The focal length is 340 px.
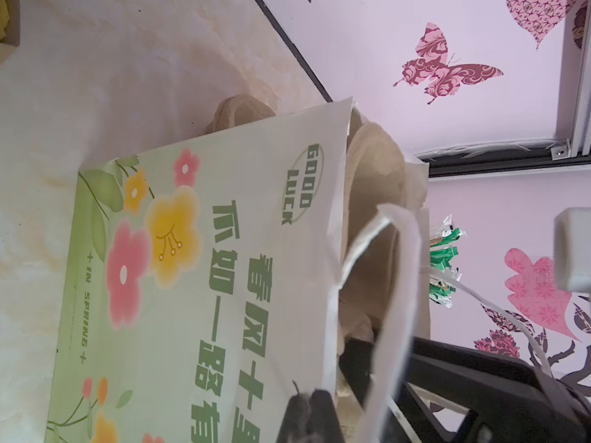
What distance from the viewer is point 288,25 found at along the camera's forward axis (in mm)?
571

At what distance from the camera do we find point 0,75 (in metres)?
0.254

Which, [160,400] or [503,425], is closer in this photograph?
[503,425]

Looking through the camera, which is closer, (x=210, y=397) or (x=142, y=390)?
(x=210, y=397)

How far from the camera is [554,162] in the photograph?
27.50 inches

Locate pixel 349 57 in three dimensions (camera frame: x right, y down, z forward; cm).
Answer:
(10.1, -28.4, 62.0)

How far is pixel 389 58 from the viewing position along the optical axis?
0.611 m

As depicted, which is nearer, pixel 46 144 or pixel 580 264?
pixel 580 264

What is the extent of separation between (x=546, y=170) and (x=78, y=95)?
2.784ft

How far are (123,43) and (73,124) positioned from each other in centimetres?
9.2

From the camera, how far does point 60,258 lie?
0.925 feet

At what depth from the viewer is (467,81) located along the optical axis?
2.045 feet

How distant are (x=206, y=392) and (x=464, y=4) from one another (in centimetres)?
58.6

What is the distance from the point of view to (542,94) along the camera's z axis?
609 millimetres

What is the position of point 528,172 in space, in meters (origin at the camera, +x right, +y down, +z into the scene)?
(0.524, -0.103, 0.736)

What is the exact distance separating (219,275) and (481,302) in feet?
2.311

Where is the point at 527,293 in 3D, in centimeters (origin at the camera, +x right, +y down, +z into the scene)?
(47.1, 13.7, 66.5)

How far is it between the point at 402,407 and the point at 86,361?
0.213 metres

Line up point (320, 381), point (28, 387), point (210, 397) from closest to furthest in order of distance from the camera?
point (320, 381) < point (210, 397) < point (28, 387)

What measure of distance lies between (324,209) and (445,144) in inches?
30.79

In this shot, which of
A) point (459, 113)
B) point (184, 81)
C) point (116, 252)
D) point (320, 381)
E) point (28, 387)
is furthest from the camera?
point (459, 113)

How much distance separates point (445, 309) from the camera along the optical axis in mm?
734

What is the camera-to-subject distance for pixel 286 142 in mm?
147
